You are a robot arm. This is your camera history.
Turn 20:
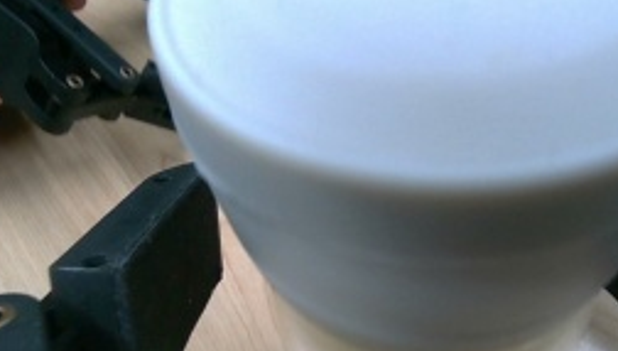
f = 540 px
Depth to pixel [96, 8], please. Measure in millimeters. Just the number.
271
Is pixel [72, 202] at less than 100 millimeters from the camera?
No
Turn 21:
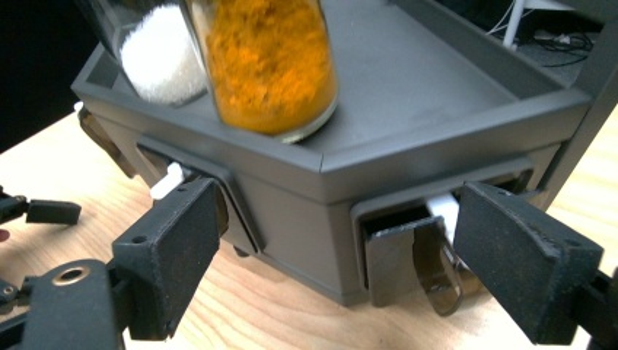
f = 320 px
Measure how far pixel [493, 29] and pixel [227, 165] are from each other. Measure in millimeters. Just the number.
1881
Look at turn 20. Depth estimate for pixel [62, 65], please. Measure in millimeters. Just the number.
151
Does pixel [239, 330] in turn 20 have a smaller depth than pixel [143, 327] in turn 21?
No
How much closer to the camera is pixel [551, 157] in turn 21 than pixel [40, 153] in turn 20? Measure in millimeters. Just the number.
77
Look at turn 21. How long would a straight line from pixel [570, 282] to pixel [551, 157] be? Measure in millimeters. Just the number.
91
